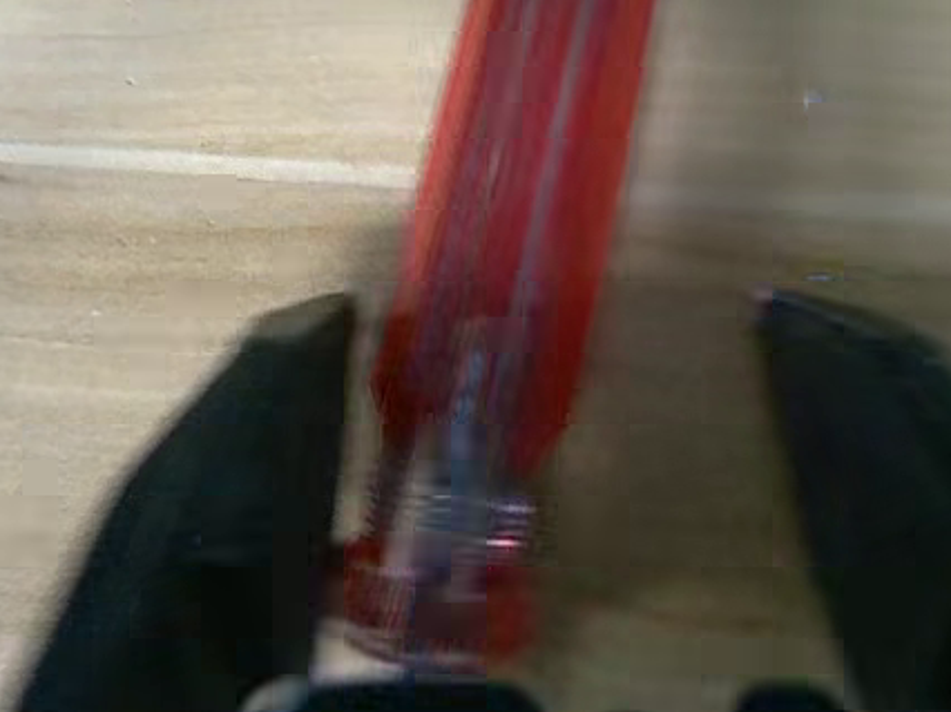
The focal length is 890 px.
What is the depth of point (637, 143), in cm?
11.9
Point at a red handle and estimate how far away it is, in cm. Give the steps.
Location: (521, 204)
Edges: (402, 263), (594, 305)
Size in the image = √((594 - 402)² + (305 - 263)²) = 197 px
Real size ≈ 2.3 cm
Distance = focal length × real size / size in the image = 890 × 2.3 / 197 = 10.4 cm
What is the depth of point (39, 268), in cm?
12.4
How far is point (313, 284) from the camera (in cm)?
11.9
